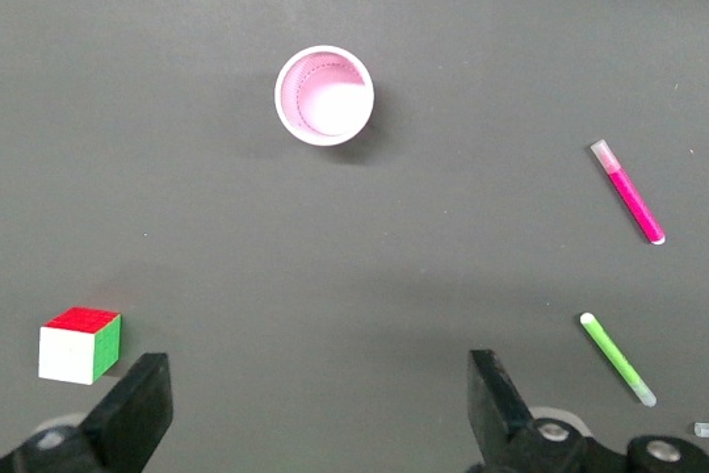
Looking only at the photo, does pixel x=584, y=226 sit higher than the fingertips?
yes
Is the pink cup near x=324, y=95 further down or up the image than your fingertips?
up
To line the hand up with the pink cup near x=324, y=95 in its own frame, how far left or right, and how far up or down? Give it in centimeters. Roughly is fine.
left 2; up 13
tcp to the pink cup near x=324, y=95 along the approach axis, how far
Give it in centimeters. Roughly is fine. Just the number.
40
